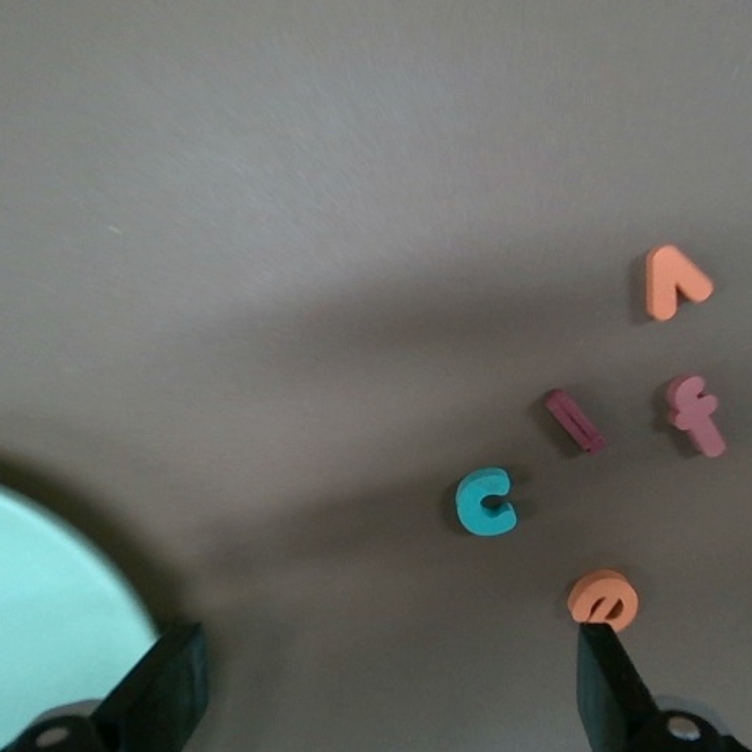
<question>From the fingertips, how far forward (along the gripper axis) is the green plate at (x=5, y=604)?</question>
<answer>6.3 centimeters.</answer>
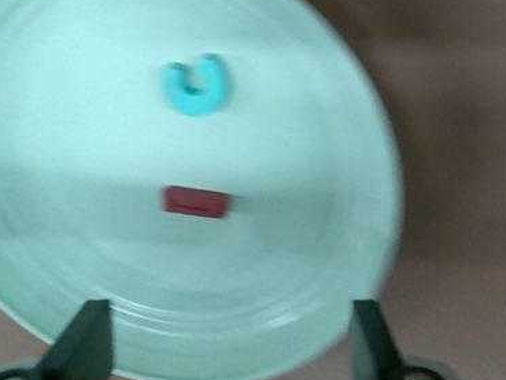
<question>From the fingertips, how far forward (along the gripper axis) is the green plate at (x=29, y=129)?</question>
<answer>6.2 centimeters.</answer>
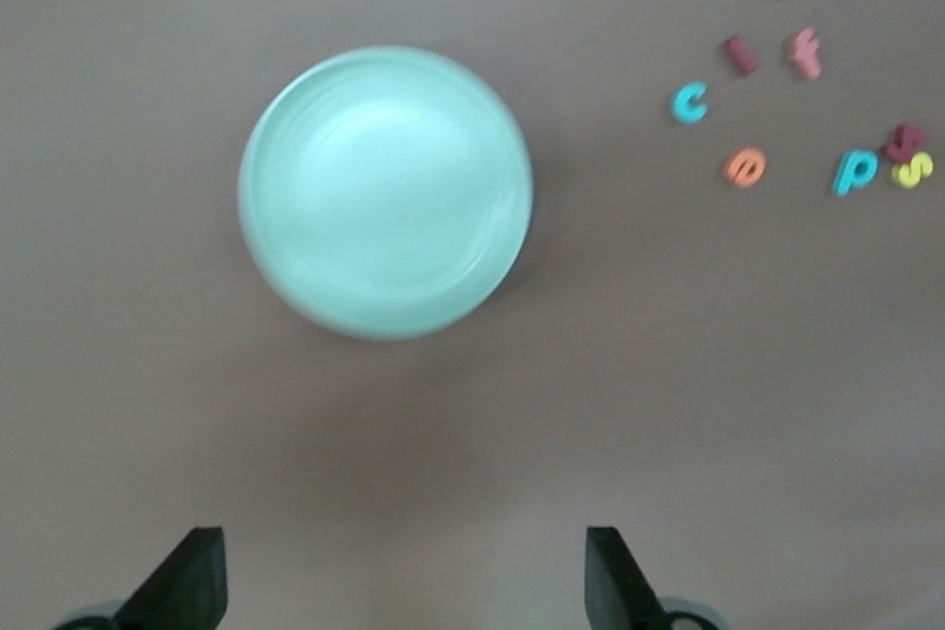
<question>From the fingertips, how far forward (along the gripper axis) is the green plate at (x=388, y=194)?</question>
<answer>28.5 centimeters.</answer>
